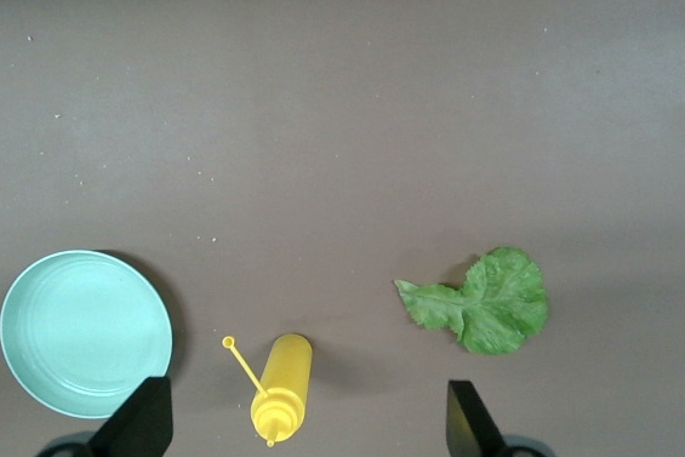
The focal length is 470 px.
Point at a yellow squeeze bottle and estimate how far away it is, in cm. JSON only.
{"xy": [278, 406], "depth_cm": 39.8}
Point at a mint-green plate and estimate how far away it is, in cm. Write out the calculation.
Pixel: (84, 321)
Edges: (17, 380), (147, 282)
Apparent span = √((147 − 17)² + (380 − 282)²) = 163 px
Actual span ≈ 19.2 cm
Depth = focal length × actual span ÷ apparent span = 470 × 19.2 ÷ 163 = 55.4 cm
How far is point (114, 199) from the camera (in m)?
0.534
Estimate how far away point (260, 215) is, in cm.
52.9
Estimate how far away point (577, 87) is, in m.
0.501
